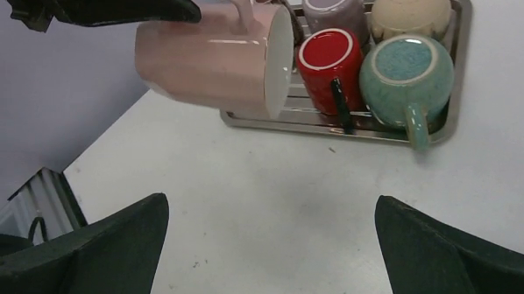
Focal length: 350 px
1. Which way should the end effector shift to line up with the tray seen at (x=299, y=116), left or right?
With the gripper as reference, the tray seen at (x=299, y=116) sits to the right.
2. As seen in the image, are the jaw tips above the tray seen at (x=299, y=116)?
No.
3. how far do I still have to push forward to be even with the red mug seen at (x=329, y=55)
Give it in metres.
The fingertips would come level with the red mug seen at (x=329, y=55) after a forward move of 0.291 meters.
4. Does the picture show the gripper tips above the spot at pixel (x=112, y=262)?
Yes.
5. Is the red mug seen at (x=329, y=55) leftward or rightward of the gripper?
With respect to the fingers, the red mug seen at (x=329, y=55) is located on the right.
